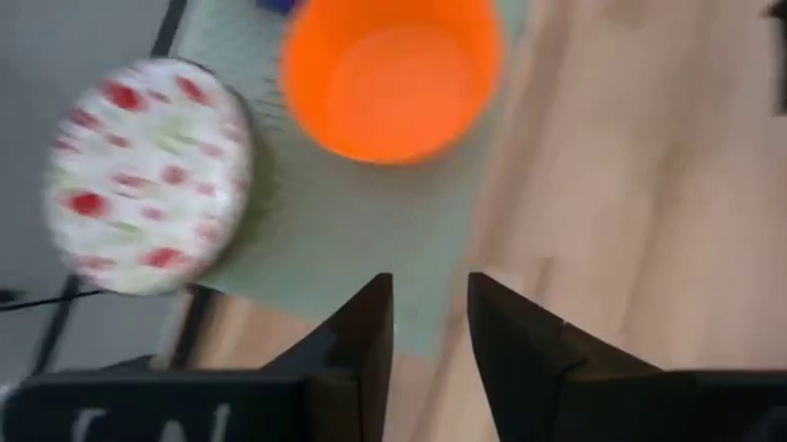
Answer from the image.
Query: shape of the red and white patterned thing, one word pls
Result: round
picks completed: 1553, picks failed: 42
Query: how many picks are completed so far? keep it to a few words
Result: 1553 picks
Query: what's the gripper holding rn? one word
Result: nothing
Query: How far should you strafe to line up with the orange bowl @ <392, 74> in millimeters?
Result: Best guess: 13 millimeters left.
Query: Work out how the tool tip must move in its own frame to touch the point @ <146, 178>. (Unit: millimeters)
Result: Move the gripper 154 millimeters left, 3 millimeters up and 126 millimeters forward.
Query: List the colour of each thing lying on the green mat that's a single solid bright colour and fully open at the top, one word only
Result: orange
